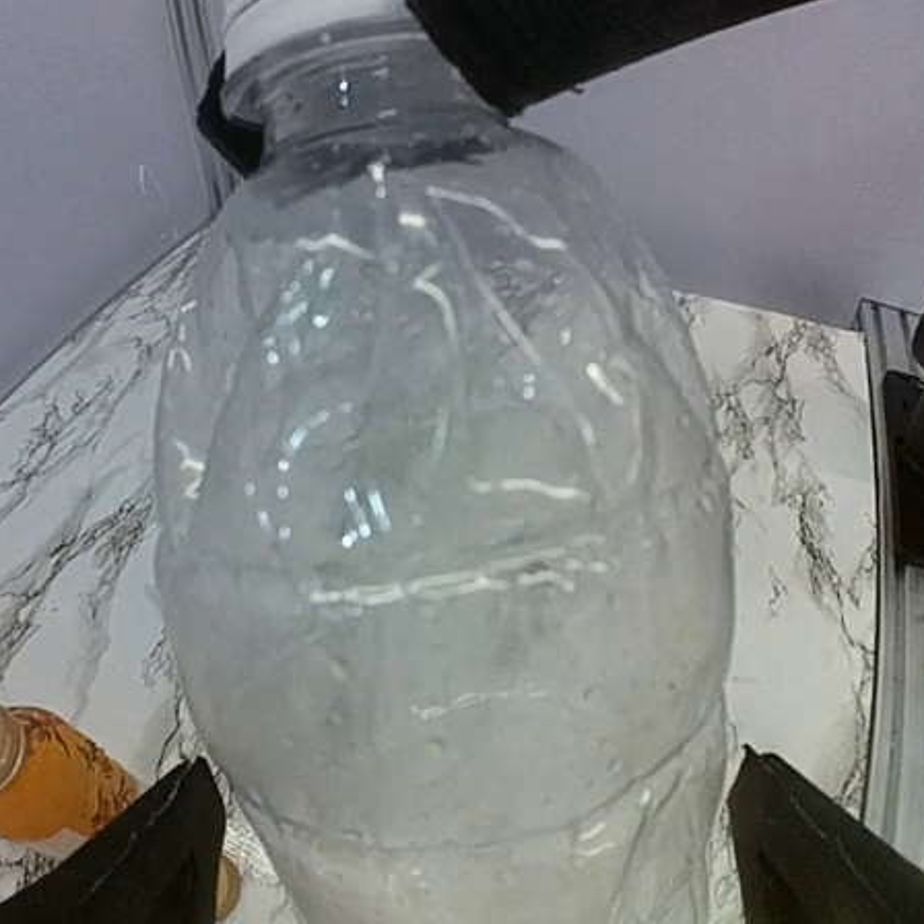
You're looking through the wrist camera. How would you move to aim straight at the bottle @ column 34, row 778?
Answer:
179 millimeters to the left and 130 millimeters down to line up with the bottle @ column 34, row 778.
Along the tool's pointing axis, how far past the tip is the bottle @ column 34, row 778?
Answer:
It's 83 millimeters.
